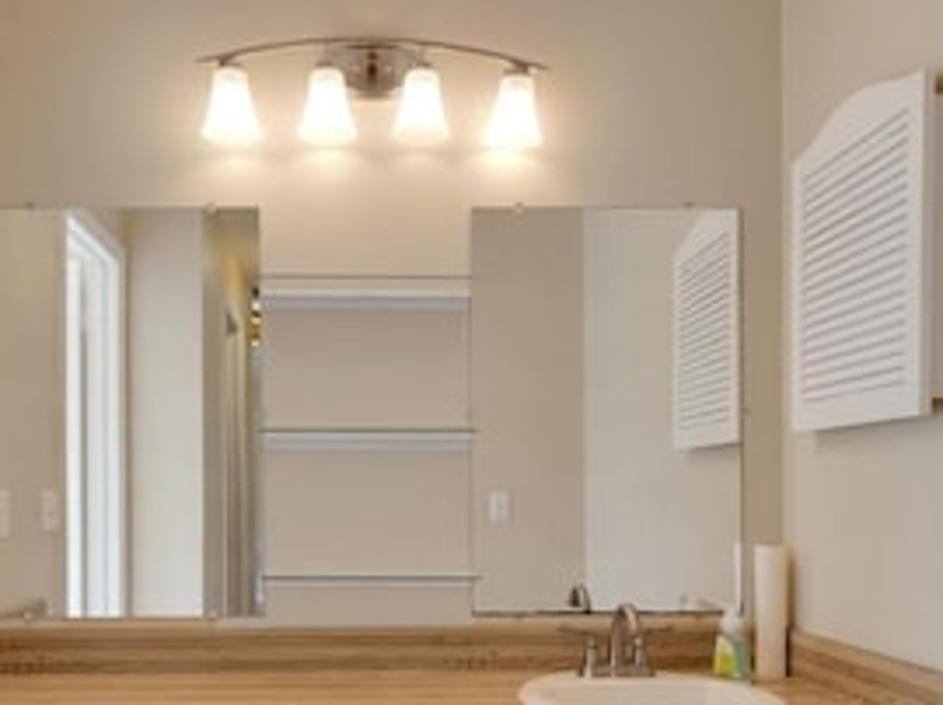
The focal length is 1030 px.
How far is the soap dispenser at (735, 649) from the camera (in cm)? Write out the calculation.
Opposite edges: (737, 610), (730, 679)
Real size ≈ 14.2 cm
Size in the image = √((737 − 730)² + (679 − 610)²) = 69 px
Depth = focal length × real size / size in the image = 1030 × 14.2 / 69 = 212.0 cm
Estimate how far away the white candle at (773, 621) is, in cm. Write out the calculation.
Opposite edges: (770, 543), (770, 681)
Real size ≈ 28.8 cm
Size in the image = 681 − 543 = 138 px
Depth = focal length × real size / size in the image = 1030 × 28.8 / 138 = 215.0 cm
